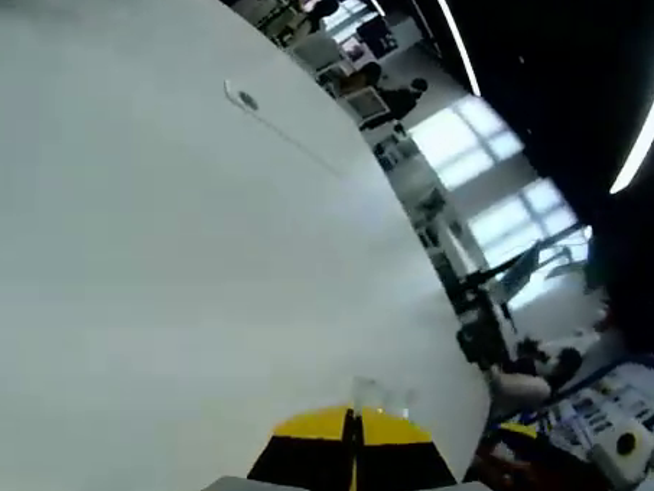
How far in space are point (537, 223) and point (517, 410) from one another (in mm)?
3552

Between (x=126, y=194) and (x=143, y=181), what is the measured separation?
21mm

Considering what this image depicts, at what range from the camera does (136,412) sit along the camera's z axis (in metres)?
0.110

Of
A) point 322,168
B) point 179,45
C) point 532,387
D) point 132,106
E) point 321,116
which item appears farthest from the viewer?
point 532,387

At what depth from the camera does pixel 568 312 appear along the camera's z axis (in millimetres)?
3228

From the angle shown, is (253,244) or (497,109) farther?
(497,109)

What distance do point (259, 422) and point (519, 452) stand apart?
25.5 cm

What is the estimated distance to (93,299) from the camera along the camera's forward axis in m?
0.122

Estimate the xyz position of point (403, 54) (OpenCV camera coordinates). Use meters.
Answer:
(1.547, -4.194, 5.543)

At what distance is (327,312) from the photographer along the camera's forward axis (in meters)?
0.296

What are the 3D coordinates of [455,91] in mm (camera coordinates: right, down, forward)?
(2331, -2943, 4852)

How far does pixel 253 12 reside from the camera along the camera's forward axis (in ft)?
7.403

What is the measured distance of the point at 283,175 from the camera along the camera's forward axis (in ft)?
1.242

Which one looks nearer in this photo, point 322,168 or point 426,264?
point 322,168

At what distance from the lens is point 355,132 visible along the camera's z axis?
3.520 feet

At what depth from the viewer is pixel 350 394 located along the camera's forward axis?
0.825 feet

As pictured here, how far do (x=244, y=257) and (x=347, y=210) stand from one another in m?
0.293

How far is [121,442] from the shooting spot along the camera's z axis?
0.094 metres

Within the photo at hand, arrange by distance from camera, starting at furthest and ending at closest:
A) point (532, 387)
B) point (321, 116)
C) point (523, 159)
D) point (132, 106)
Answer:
point (523, 159), point (532, 387), point (321, 116), point (132, 106)

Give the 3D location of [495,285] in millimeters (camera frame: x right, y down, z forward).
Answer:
(533, 121, 856)

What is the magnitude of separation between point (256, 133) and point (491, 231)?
456.1cm

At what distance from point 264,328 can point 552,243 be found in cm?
105.0
